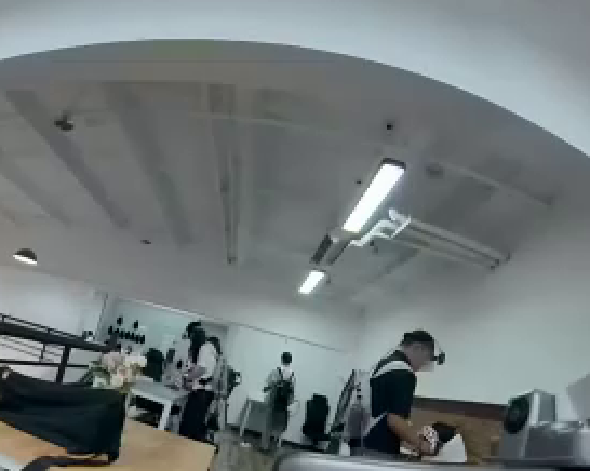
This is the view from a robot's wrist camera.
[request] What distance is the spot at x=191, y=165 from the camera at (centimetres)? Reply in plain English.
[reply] The range from the camera to the spot at x=191, y=165 is 419.5 centimetres.
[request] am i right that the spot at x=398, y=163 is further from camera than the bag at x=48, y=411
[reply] Yes
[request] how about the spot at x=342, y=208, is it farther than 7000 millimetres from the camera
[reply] No
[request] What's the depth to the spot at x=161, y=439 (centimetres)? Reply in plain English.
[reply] The z-distance from the camera to the spot at x=161, y=439 is 98.8 centimetres.
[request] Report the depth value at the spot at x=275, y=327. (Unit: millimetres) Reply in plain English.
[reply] Looking through the camera, the spot at x=275, y=327 is about 5524 millimetres away.
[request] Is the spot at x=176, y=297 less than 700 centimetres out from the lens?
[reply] Yes
